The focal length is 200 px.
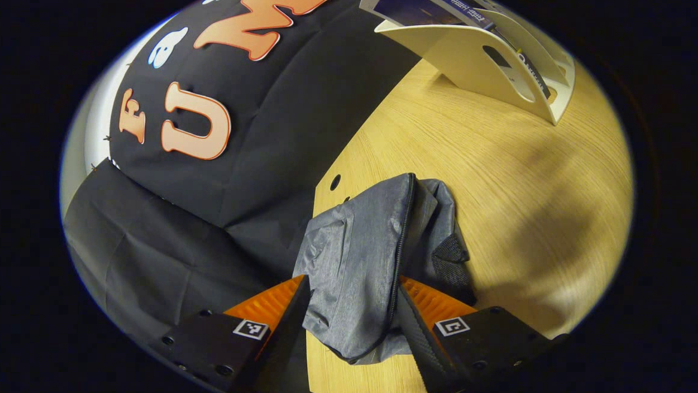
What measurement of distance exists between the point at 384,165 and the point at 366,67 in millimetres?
378

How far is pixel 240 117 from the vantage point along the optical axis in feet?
1.604

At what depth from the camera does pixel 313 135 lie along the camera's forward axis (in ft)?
1.967

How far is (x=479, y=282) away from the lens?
0.446 feet

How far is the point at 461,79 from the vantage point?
21.0 centimetres

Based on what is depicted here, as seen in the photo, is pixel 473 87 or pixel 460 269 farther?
pixel 473 87

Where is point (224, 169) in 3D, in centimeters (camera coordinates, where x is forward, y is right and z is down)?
(60.9, -46.9, -11.7)

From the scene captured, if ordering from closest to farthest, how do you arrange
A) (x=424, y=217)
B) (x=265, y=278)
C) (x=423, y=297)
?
1. (x=423, y=297)
2. (x=424, y=217)
3. (x=265, y=278)

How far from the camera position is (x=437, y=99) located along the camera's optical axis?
0.312m

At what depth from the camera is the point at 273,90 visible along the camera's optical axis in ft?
1.486

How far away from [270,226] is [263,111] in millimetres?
598

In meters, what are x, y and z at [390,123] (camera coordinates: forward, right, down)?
(0.442, 0.105, -0.209)

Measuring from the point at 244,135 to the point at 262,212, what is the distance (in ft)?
1.352

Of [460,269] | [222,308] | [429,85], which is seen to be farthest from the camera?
[222,308]

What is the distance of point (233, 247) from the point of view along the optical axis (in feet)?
2.503

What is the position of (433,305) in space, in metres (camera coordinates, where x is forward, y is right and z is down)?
(0.090, 0.051, 0.074)

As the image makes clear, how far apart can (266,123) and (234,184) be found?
1.037ft

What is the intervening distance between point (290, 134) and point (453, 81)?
1.658 ft

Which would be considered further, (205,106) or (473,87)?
(205,106)

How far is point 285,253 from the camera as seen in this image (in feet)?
2.889

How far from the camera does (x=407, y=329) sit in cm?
8.5

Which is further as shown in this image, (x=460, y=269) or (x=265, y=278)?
(x=265, y=278)

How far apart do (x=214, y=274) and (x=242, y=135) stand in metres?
0.630
